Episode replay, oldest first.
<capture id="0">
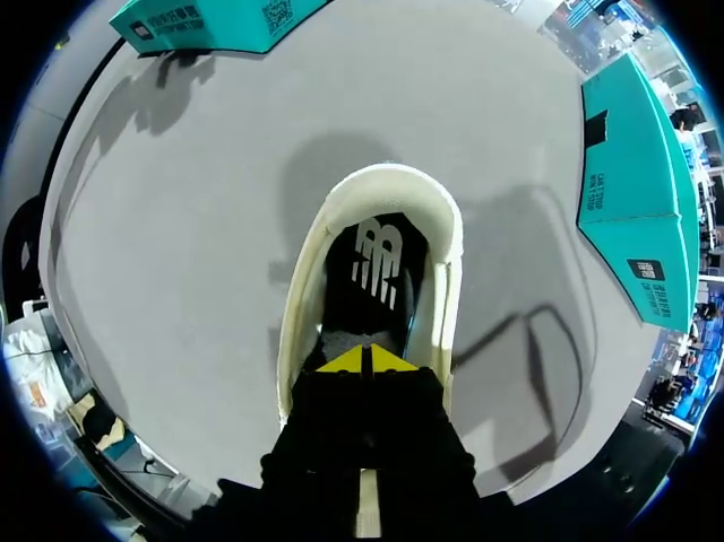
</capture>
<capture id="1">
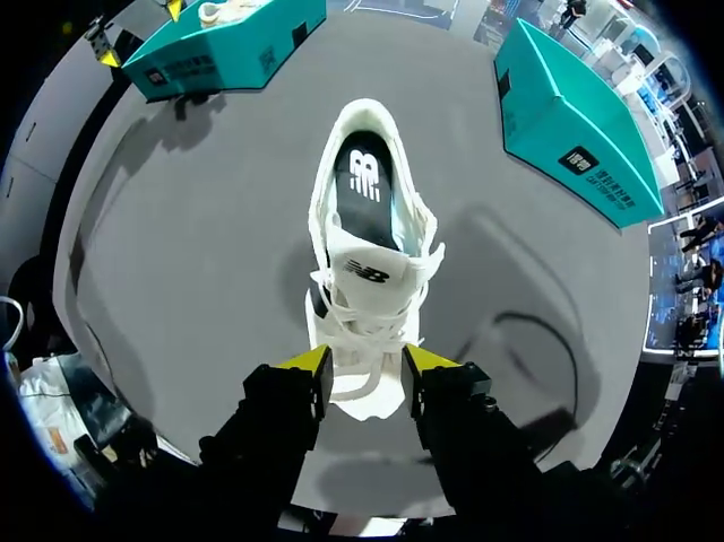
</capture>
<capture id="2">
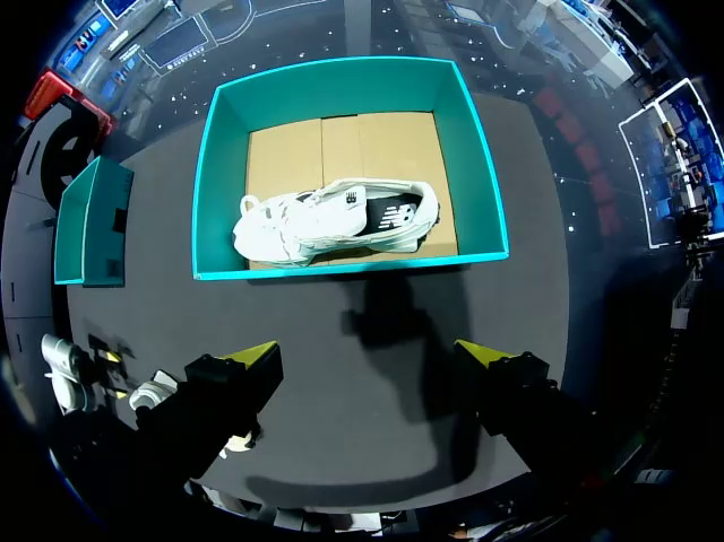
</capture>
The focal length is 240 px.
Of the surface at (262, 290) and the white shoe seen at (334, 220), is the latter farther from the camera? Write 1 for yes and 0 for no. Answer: 0
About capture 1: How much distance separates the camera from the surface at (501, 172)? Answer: 29.1 cm
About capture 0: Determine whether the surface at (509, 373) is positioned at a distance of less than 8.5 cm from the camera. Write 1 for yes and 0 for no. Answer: 0
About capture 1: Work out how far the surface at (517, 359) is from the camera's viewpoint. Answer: 25.6 cm
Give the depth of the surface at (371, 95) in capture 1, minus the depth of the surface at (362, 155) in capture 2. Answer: -8.1 cm
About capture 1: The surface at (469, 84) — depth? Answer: 31.6 cm
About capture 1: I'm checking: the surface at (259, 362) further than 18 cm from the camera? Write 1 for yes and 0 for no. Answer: 1
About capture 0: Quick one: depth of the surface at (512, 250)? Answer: 19.2 cm
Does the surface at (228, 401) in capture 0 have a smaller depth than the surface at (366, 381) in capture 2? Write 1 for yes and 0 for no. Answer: 1
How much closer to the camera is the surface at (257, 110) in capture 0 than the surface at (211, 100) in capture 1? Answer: 11.0 cm
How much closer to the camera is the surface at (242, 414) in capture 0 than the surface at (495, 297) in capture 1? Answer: 8.4 cm
